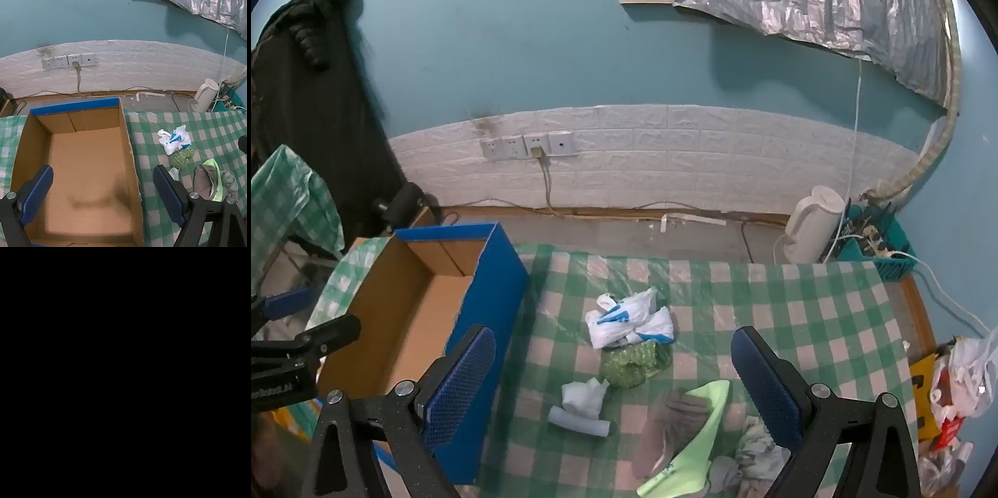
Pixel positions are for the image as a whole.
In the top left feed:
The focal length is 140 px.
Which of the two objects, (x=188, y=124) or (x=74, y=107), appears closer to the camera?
(x=74, y=107)

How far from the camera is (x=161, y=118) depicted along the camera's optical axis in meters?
0.428

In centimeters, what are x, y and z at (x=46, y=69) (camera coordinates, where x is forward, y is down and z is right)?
(77.0, -35.6, -47.7)

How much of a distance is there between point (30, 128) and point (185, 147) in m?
0.414

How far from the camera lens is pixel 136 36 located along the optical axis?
27.30 inches

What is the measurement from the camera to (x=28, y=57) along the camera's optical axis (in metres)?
0.668

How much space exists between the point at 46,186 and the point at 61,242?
0.245m

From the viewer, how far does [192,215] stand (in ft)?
0.187

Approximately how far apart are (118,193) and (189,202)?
0.853 ft

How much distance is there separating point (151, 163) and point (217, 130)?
31.2 cm

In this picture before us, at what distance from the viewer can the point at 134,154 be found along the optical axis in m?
0.349

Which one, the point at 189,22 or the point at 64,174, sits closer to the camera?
the point at 64,174

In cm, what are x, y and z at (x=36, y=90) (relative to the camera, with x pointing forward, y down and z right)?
(88.8, -24.7, -62.9)

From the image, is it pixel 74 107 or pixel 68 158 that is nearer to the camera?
pixel 74 107

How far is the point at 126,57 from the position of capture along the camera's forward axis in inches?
31.56

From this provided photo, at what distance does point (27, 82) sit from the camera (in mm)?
812

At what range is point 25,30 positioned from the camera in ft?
1.722

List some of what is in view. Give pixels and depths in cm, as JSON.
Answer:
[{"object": "open cardboard box", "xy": [80, 167], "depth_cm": 32.7}]
